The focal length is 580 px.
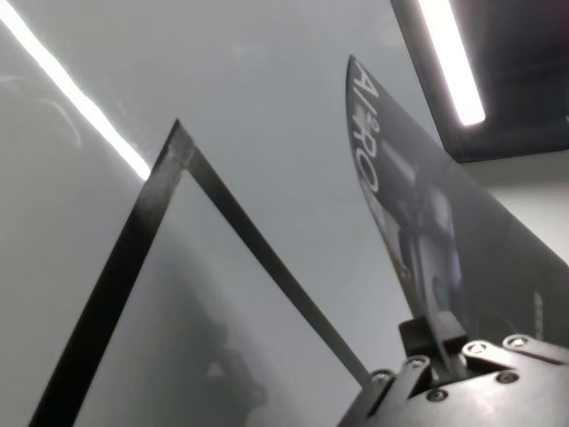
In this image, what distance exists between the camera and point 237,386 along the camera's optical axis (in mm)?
277

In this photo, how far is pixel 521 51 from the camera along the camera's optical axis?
94.64 inches

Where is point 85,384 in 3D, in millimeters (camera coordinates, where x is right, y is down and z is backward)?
(-67, 58, -200)

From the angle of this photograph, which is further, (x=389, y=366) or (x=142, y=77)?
(x=389, y=366)

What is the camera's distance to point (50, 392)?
0.616ft

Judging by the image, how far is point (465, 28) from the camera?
2.43 meters

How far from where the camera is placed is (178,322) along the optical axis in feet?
0.81

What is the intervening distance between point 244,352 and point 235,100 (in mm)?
134

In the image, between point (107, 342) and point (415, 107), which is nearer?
point (107, 342)

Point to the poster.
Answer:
(432, 224)

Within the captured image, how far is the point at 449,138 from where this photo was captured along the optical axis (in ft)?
8.57

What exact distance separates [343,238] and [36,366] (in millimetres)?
266

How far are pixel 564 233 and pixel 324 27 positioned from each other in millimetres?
1952

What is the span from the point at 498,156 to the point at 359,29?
2.18 meters

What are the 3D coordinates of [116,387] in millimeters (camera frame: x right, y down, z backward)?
(-60, 63, -212)

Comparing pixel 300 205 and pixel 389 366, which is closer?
pixel 300 205

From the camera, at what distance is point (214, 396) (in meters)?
0.26

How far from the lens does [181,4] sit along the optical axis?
0.29 metres
